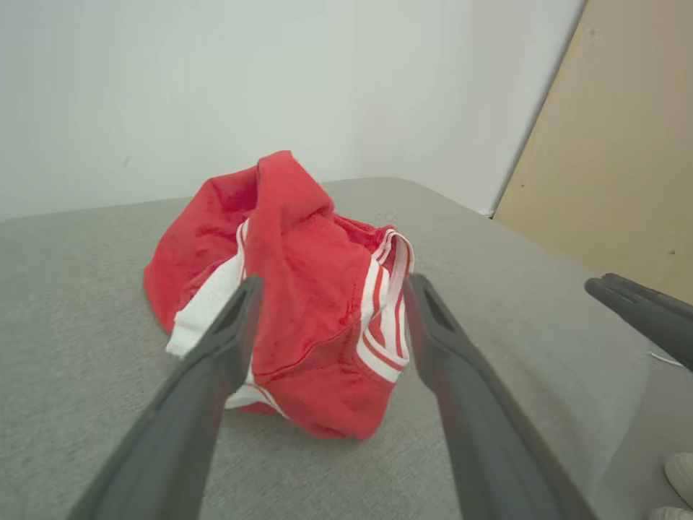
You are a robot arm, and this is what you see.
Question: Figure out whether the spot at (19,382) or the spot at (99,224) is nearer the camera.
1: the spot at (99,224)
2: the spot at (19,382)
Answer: 2

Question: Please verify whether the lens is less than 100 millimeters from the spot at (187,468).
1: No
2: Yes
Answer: 2

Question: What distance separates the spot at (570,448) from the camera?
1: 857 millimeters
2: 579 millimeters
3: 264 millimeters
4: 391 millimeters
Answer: 3

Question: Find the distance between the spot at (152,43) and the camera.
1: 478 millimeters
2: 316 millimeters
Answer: 1

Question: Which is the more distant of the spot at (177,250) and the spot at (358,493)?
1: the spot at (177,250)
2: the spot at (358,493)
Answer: 1

